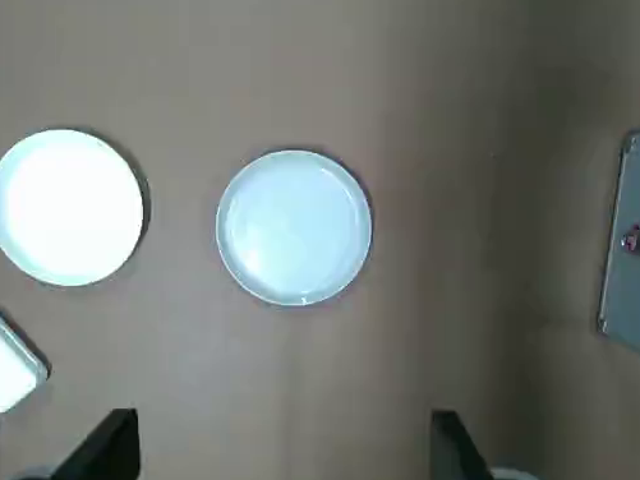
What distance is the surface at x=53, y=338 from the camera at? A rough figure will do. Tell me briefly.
61 cm from the camera.
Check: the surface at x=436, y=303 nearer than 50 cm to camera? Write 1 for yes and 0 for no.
0
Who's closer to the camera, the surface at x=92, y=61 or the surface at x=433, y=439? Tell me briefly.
The surface at x=433, y=439.
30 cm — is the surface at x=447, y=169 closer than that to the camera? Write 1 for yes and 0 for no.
0
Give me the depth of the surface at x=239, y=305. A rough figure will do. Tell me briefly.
61 cm, roughly.
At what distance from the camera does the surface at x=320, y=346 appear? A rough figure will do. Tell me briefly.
62 cm or so.
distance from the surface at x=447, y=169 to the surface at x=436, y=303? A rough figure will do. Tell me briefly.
Close to 17 cm.
